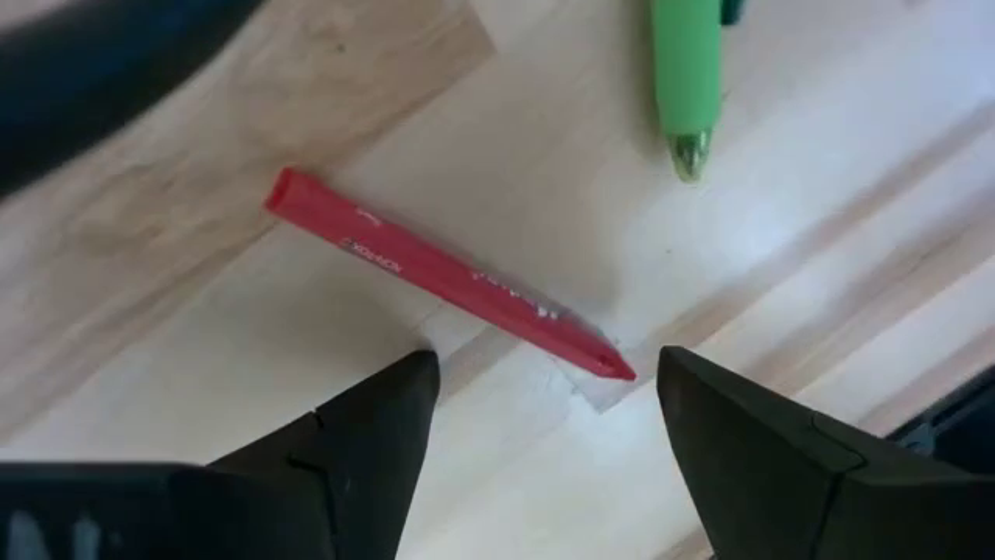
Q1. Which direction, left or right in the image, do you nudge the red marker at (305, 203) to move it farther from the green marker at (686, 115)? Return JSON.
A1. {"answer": "left"}

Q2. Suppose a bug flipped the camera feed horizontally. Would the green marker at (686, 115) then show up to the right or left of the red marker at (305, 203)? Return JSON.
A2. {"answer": "left"}

